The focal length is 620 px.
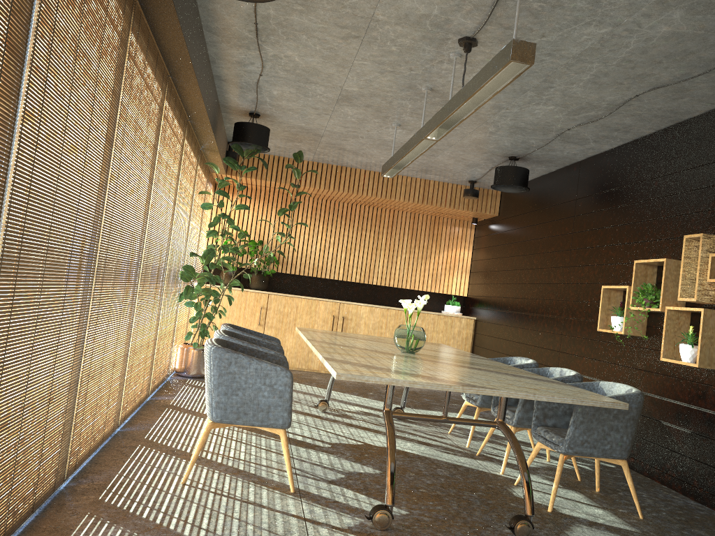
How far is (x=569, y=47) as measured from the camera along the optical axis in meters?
4.80

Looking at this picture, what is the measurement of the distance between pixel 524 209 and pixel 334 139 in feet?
10.5

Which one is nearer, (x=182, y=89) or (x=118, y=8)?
(x=118, y=8)

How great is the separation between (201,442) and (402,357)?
1.70 metres

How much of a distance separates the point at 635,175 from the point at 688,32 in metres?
2.64

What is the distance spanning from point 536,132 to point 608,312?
2.17m

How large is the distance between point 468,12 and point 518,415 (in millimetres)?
3323

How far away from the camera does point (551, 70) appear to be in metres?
5.28

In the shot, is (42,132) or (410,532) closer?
(42,132)

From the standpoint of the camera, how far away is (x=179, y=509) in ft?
11.9

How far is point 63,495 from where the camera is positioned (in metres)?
3.63

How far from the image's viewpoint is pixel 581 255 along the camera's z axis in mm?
7713

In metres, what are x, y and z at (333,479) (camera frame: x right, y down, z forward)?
(-0.18, 1.57, 4.60)

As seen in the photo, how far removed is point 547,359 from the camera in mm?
8223

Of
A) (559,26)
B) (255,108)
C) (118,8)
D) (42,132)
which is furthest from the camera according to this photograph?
(255,108)

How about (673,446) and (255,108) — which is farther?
(255,108)

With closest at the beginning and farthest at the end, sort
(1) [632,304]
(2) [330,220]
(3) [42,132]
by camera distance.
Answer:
(3) [42,132] < (1) [632,304] < (2) [330,220]

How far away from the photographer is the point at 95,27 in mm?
3207

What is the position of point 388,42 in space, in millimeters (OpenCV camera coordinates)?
(258, -1870, 5141)

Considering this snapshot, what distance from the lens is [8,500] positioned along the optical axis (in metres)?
2.85

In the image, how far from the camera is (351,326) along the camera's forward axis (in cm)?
1075

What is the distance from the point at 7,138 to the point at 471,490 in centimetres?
394

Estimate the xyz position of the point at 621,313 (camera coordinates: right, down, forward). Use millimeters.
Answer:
(2750, 469, 6442)
